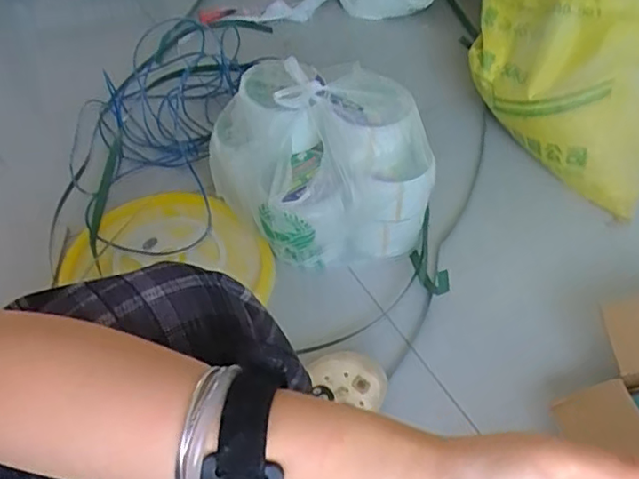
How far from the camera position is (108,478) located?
272 mm

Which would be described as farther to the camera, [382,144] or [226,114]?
[226,114]

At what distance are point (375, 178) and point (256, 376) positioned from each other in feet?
2.092

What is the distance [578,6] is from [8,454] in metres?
1.140

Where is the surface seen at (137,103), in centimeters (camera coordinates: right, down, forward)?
(-39.0, -29.1, 126.2)

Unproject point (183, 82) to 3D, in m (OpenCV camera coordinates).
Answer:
(-0.296, -0.342, 1.283)

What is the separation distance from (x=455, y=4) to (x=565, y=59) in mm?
694

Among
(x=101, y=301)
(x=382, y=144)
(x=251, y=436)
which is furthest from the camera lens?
(x=382, y=144)

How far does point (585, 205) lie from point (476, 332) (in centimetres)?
40.3

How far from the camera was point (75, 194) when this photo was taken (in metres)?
1.044

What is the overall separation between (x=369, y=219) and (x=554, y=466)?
0.713 meters

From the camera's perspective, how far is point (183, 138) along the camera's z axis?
3.865 ft

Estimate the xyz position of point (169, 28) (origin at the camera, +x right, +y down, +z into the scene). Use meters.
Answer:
(-0.362, -0.508, 1.421)

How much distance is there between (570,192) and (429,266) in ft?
1.268

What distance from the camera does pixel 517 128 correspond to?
118.1 cm

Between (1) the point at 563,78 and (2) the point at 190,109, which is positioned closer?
(1) the point at 563,78

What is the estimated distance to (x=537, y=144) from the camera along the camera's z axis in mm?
1148

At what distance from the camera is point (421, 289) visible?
0.936m

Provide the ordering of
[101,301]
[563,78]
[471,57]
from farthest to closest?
[471,57] > [563,78] > [101,301]

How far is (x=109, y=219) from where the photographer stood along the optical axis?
1.015 m

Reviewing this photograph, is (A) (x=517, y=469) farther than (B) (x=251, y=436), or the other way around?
(B) (x=251, y=436)

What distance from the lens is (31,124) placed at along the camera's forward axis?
1.111 metres

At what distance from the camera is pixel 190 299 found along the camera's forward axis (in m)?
0.351
